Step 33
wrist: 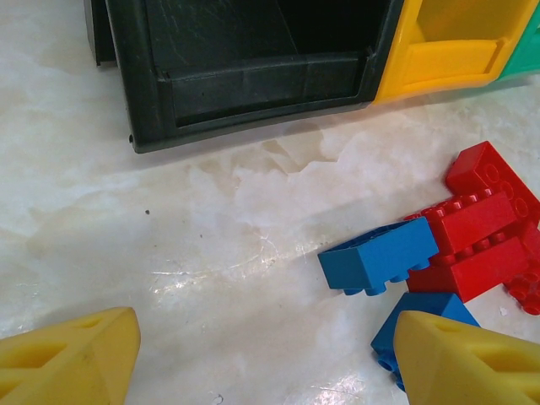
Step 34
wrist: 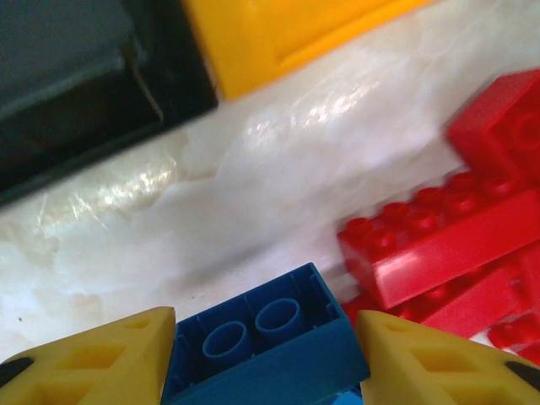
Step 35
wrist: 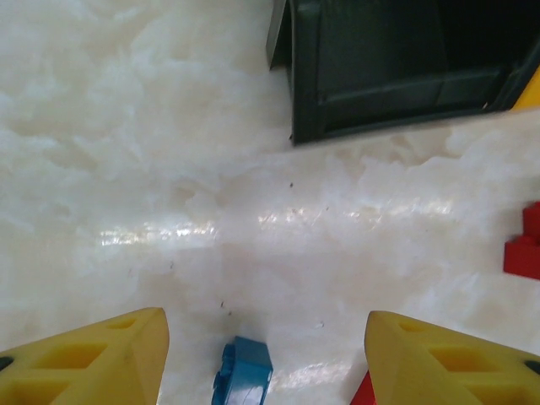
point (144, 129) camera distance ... 7.4 in.
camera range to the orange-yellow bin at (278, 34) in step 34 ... 3.1 in.
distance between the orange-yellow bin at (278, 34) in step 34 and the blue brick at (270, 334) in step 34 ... 2.9 in.
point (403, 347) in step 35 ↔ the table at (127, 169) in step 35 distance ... 6.5 in.
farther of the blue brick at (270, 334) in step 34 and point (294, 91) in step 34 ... Point (294, 91) in step 34.
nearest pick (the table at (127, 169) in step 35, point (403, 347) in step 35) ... Point (403, 347) in step 35.
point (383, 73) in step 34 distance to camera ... 5.0 in.
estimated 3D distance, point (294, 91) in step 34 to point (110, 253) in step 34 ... 3.6 in.
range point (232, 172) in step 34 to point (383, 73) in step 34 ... 2.7 in.
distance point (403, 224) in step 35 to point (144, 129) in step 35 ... 6.4 in.
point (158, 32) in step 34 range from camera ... 2.6 in.
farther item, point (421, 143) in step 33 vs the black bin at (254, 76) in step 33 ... Point (421, 143) in step 33.
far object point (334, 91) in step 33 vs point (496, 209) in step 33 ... Point (496, 209) in step 33.
